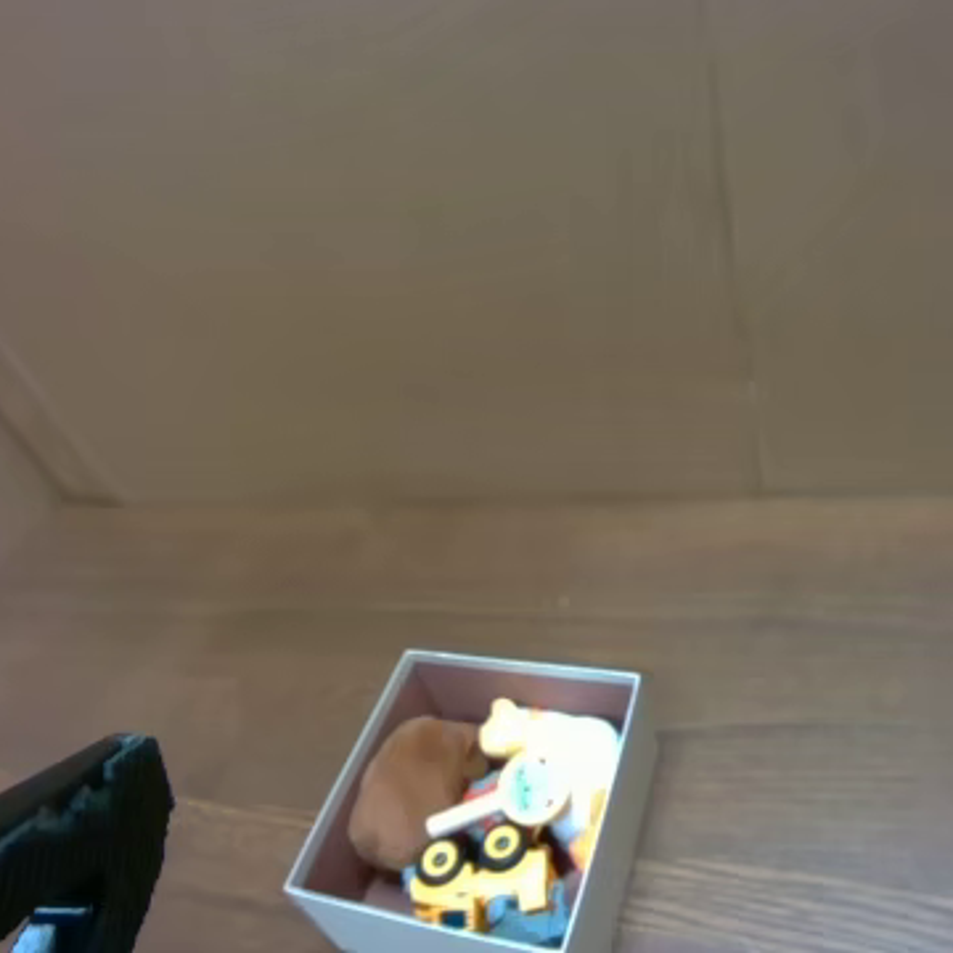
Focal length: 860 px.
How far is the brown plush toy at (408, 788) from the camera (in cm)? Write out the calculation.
True size ≈ 11.1 cm
Endpoints: (357, 854), (461, 723)
Apparent size = sqrt((461 - 357)^2 + (854 - 723)^2) = 167 px
Distance from the camera = focal length * true size / apparent size = 860 * 11.1 / 167 = 57.2 cm
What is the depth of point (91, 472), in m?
1.09
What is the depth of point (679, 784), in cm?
63.6
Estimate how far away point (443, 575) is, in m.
0.87
